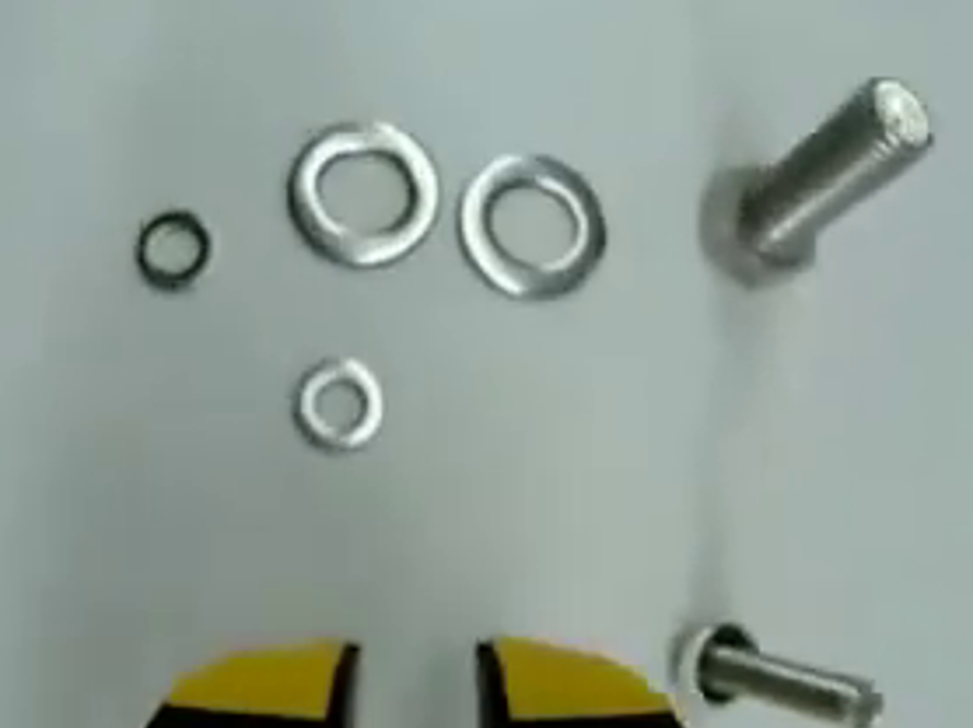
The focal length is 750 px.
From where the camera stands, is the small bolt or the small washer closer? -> the small bolt
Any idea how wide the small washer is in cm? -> 1.9cm
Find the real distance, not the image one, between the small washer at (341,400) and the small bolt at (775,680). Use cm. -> 10.6cm
